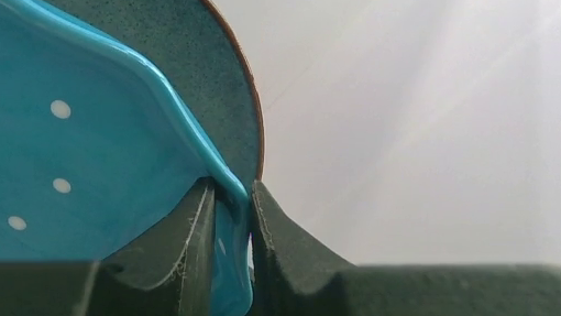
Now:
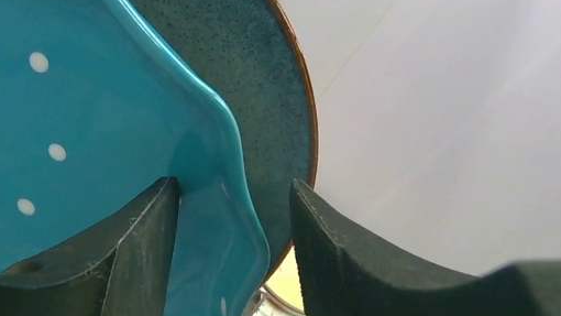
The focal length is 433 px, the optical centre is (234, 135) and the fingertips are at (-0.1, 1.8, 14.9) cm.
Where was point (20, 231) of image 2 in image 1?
[8, 242]
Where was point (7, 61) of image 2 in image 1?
[28, 103]
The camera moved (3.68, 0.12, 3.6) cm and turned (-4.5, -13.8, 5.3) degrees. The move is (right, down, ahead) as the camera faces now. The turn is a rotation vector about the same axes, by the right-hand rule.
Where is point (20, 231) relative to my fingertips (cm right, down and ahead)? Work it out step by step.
Match in image 1: (8, 242)
Lens distortion: small
Corrected for the turn = (8, 242) rotated by (4.5, 13.8, -5.3) degrees = (138, 213)
Disparity in x = 138 - 20 = 118 px
Pixels from centre = 138 - 234 = -96 px
Depth = (focal length * move right - pixels from centre * move ahead) / disparity = (433 * 3.68 - (-96) * 3.6) / 118 = (1593.44 - (-345.6)) / 118 = 1939.04 / 118 = 16.4 cm
Right of the camera = (x - centre x) * depth / focal length = (20 - 234) * 16.4 / 433 = -8.1 cm
Down from the camera = (y - centre y) * depth / focal length = (231 - 135) * 16.4 / 433 = 3.6 cm
From the fingertips = (right, down, depth) - fingertips = (-8.1, 3.6, 16.4) - (-0.1, 1.8, 14.9) = (-8.0, 1.8, 1.5) cm
Would the fingertips close on that exact spot? no
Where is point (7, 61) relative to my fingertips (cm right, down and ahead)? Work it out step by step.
Match in image 1: (28, 103)
Lens distortion: small
Corrected for the turn = (28, 103) rotated by (4.5, 13.8, -5.3) degrees = (140, 86)
Disparity in x = 140 - 7 = 133 px
Pixels from centre = 140 - 234 = -94 px
Depth = (focal length * move right - pixels from centre * move ahead) / disparity = (433 * 3.68 - (-94) * 3.6) / 133 = (1593.44 - (-338.4)) / 133 = 1931.84 / 133 = 14.5 cm
Right of the camera = (x - centre x) * depth / focal length = (7 - 234) * 14.5 / 433 = -7.6 cm
Down from the camera = (y - centre y) * depth / focal length = (61 - 135) * 14.5 / 433 = -2.5 cm
From the fingertips = (right, down, depth) - fingertips = (-7.6, -2.5, 14.5) - (-0.1, 1.8, 14.9) = (-7.5, -4.3, -0.4) cm
Would the fingertips close on that exact spot? no
